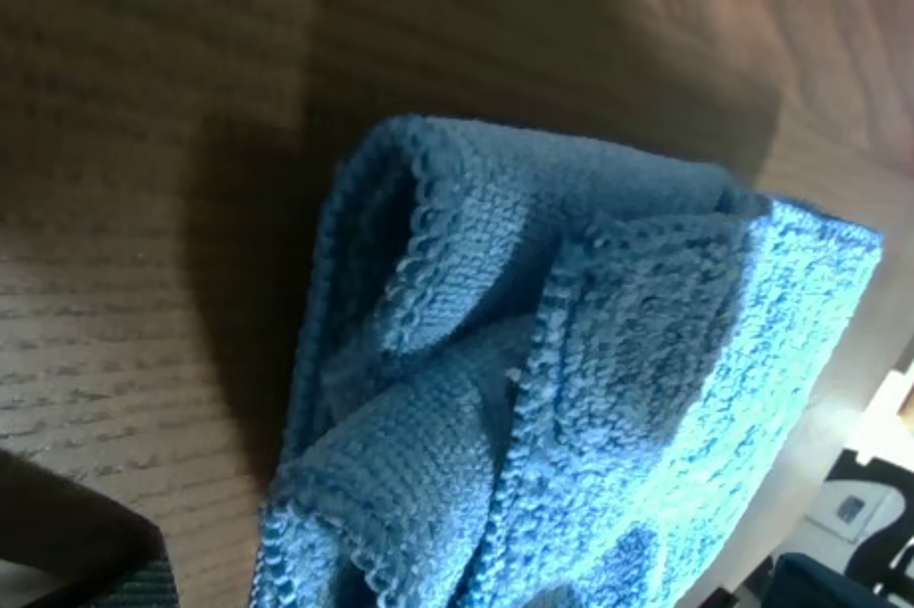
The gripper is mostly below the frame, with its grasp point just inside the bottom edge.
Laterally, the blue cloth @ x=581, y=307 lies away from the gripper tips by 1.6 cm to the right.
